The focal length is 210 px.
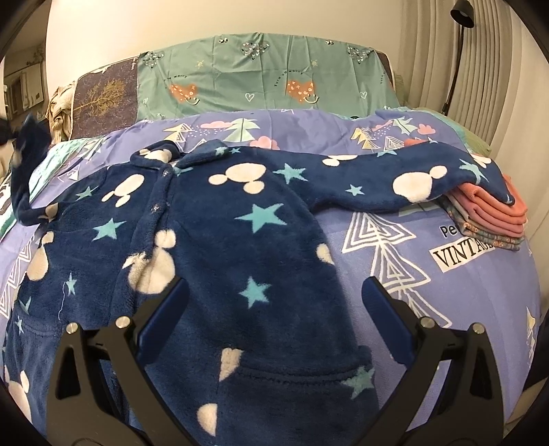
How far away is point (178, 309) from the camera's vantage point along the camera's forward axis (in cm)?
9.0

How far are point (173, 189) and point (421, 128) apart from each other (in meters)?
0.76

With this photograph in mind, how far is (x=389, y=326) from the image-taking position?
0.244 feet

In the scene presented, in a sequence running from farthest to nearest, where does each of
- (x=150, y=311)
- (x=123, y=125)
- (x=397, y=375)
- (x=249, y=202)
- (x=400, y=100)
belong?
(x=400, y=100)
(x=123, y=125)
(x=249, y=202)
(x=397, y=375)
(x=150, y=311)

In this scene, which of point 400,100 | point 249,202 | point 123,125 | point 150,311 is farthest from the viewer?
point 400,100

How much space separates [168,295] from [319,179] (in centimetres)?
25.5

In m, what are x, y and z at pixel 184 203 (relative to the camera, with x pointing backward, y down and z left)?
(-0.258, -0.018, 0.118)

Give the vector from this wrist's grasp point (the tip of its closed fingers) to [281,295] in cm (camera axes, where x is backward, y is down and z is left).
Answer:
(-3.2, 2.6, -0.4)

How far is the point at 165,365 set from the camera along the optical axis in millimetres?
107

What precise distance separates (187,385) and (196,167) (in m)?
0.31

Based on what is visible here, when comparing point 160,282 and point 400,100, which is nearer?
point 160,282

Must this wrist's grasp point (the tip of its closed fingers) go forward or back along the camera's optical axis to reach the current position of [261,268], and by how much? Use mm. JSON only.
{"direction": "forward", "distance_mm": 52}

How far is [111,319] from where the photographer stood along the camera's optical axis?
12.0 cm

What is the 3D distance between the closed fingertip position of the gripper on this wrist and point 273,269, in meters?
0.05

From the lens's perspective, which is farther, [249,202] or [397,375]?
[249,202]

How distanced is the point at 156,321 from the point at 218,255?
123 millimetres

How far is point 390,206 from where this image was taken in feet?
0.80

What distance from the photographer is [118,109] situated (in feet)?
2.63

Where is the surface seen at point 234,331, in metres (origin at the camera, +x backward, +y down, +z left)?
(-0.138, 0.084, 0.030)

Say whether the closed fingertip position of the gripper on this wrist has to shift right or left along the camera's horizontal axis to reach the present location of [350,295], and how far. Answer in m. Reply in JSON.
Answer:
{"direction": "right", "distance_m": 0.068}

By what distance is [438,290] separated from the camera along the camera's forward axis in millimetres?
171

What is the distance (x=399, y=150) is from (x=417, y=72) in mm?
1252

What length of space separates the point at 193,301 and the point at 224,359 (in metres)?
0.06

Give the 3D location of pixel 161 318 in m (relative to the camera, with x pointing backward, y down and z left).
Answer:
(-0.074, 0.043, 0.049)

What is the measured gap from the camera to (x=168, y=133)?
0.53m

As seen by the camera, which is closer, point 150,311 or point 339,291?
point 150,311

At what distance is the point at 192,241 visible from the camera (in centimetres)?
20.4
